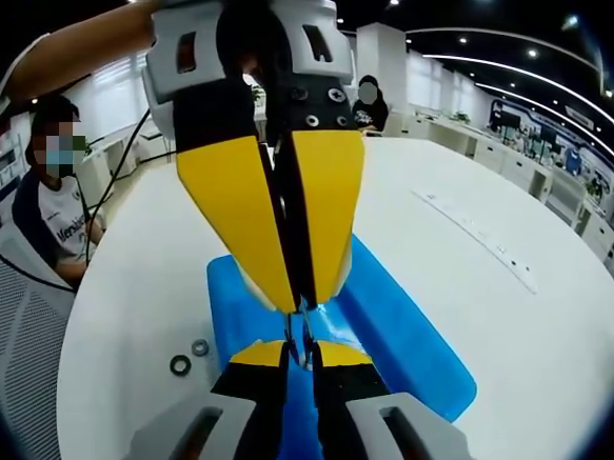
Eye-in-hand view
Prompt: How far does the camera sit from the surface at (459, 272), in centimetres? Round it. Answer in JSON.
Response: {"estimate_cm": 22}

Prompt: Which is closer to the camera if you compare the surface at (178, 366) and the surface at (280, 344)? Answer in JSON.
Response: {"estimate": "surface at (280, 344)"}

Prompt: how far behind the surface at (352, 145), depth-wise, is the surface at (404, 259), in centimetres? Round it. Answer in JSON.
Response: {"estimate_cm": 18}

